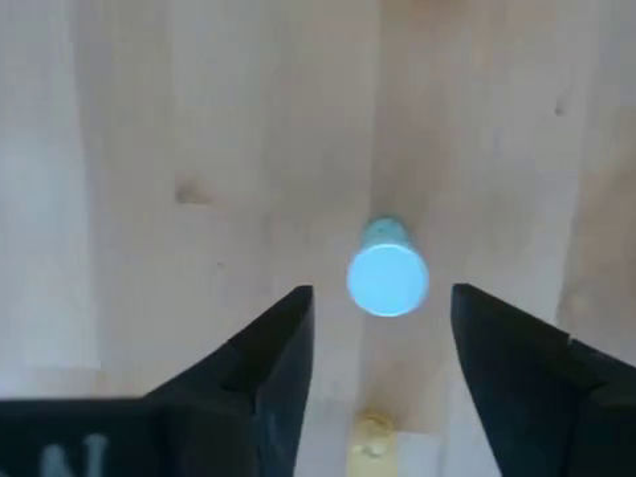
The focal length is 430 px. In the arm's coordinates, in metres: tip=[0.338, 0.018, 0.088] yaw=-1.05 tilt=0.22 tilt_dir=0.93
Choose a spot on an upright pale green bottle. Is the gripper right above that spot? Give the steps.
Upright pale green bottle: pixel (387, 276)
Going straight down, the gripper lands at: (382, 275)
Error right in the image ~ 0.001 m
Error up in the image ~ 0.000 m
Image right, in the arm's axes = (cos(yaw), sin(yaw)) = (cos(-1.05), sin(-1.05)) = (0.498, -0.867)
Image up, in the arm's axes = (-sin(yaw), cos(yaw)) = (0.867, 0.498)
Move = error right * image right + error up * image up = 0.001 * (0.498, -0.867) + 0.000 * (0.867, 0.498) = (0.000, -0.001) m
Goal = tip + move = (0.338, 0.018) + (0.000, -0.001) = (0.338, 0.017) m
Distance to move = sqrt(0.000**2 + (-0.001)**2) = 0.001 m
Lined up (within 0.02 m)? 0.001 < 0.02, so yes
